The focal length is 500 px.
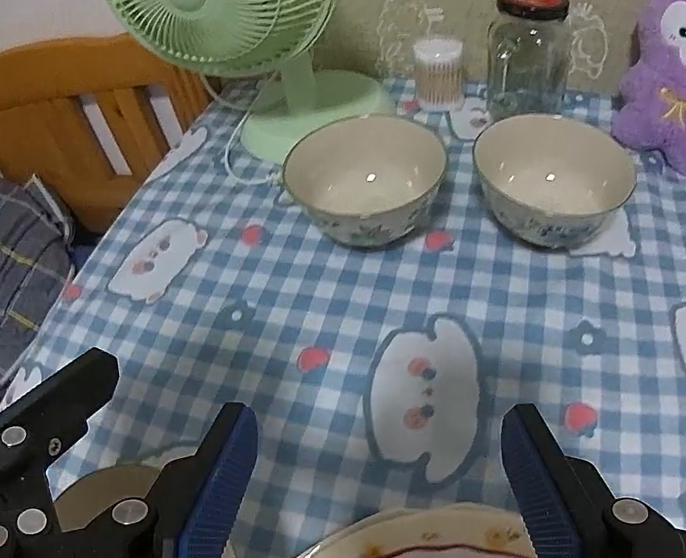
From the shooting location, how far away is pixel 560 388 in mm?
301

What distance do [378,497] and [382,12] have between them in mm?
504

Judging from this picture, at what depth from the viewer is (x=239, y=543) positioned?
26.9cm

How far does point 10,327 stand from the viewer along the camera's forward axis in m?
0.763

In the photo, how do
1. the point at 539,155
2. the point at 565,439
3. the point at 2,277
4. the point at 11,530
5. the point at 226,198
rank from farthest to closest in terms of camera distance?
the point at 2,277 → the point at 226,198 → the point at 539,155 → the point at 565,439 → the point at 11,530

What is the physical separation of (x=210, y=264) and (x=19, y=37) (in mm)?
652

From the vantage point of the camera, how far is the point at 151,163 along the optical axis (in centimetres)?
79.4

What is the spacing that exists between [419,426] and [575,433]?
3.96 inches

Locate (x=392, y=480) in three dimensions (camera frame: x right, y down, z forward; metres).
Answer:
(0.029, 0.122, 0.281)

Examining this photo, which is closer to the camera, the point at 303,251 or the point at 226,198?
the point at 303,251

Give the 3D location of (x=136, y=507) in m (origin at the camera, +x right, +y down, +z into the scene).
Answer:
(-0.038, 0.040, 0.077)

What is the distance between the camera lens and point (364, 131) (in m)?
0.410

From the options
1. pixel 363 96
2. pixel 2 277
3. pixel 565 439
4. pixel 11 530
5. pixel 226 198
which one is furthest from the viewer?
pixel 2 277

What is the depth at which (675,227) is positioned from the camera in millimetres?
370

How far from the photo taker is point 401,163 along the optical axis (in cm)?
40.4

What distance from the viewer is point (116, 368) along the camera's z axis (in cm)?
14.5

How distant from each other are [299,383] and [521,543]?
0.182 m

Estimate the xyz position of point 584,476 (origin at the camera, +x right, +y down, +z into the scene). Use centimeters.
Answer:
(4.6, 3.8, 8.3)

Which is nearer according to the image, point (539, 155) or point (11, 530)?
point (11, 530)

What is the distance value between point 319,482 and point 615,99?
20.36 inches

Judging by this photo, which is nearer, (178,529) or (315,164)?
(178,529)

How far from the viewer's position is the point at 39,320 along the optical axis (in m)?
0.797

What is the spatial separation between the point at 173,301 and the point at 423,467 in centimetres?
24.3
